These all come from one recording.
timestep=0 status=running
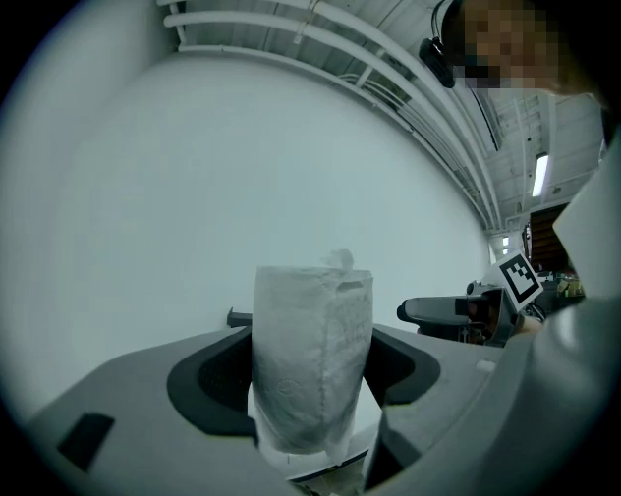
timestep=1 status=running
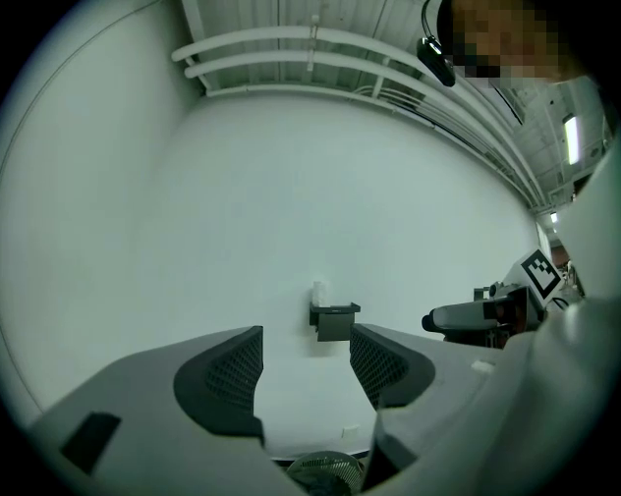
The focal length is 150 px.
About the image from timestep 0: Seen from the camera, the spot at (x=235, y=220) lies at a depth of 17 inches.
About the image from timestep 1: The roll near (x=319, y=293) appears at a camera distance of 21 inches.
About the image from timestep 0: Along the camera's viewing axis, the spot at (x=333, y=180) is 24 inches out.
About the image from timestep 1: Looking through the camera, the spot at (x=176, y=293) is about 21 inches away.
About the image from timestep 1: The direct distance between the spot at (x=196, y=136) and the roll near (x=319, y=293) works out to 49 inches.
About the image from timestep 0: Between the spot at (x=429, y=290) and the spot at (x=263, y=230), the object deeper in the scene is the spot at (x=429, y=290).
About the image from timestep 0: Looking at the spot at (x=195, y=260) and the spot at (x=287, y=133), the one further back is the spot at (x=287, y=133).
